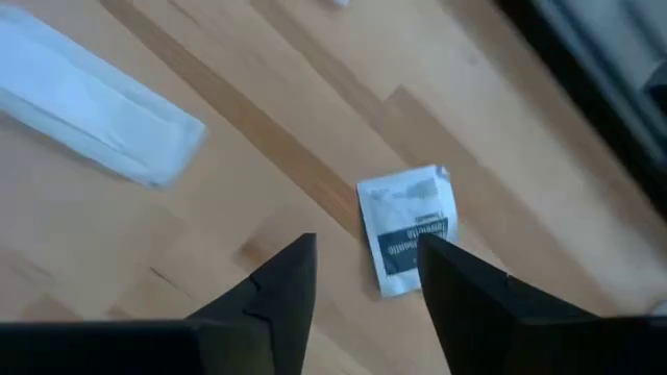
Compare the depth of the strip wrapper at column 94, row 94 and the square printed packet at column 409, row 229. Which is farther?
the square printed packet

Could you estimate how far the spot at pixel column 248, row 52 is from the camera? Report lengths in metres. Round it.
approximately 0.15 metres

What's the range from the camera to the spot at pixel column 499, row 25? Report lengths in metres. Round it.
approximately 0.18 metres

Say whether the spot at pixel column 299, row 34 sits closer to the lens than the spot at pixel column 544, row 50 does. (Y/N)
Y

